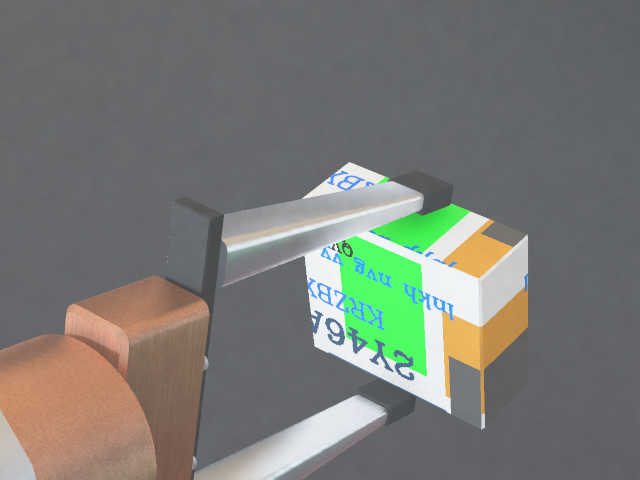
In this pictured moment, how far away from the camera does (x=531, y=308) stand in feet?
5.57

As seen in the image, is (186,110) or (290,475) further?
(186,110)

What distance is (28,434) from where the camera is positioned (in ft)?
1.28

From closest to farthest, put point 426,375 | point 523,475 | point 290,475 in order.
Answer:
point 290,475
point 426,375
point 523,475

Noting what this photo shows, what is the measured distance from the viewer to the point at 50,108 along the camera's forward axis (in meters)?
1.72

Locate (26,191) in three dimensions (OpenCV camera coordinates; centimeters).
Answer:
(-31.9, -5.3, 169.0)

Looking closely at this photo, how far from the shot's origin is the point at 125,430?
41.0 cm

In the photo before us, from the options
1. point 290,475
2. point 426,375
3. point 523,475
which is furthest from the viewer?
point 523,475

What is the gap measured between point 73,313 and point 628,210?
1.37m

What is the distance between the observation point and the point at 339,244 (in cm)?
54.7

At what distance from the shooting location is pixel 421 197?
1.717 feet

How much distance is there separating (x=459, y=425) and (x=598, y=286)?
22.1 centimetres

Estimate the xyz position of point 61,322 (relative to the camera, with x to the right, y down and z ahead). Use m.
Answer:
(-0.276, 0.088, 1.658)

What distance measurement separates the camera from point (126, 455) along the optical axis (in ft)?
1.34

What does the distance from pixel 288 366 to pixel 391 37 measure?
396 millimetres

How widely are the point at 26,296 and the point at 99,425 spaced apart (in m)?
1.28

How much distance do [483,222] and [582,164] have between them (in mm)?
1237

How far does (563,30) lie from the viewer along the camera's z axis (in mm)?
1780

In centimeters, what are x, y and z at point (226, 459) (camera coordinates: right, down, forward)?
(-3.1, 7.2, 51.2)

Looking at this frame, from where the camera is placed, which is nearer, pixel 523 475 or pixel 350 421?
pixel 350 421

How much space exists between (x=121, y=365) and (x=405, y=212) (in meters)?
0.13

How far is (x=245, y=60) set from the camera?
1.74 m
